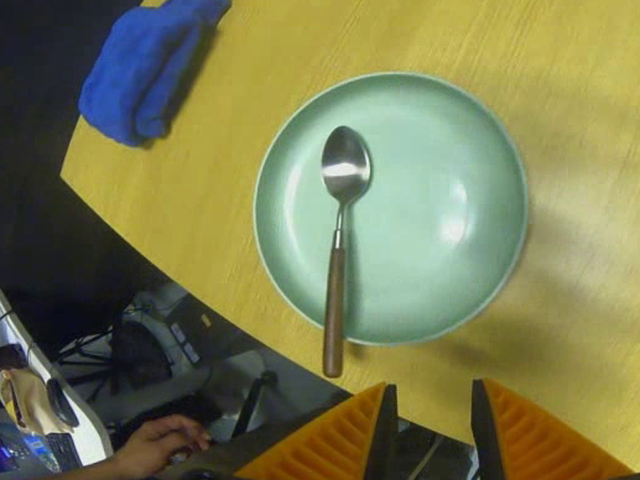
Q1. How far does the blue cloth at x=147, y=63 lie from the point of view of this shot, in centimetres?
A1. That's 35.9 cm.

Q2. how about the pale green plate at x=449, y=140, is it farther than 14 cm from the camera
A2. Yep.

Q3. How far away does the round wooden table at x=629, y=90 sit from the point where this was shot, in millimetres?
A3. Approximately 213 mm.

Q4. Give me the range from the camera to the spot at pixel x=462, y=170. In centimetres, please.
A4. 27.0 cm.

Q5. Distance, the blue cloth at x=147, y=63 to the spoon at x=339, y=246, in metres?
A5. That's roughly 0.297 m.

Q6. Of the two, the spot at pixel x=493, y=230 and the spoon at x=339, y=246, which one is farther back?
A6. The spoon at x=339, y=246, I'd say.

